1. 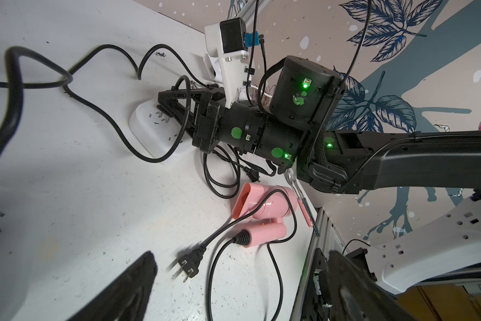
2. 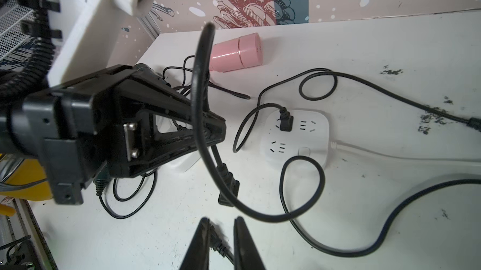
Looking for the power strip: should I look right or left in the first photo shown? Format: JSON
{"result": "left"}
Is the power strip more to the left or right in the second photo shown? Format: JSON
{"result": "right"}
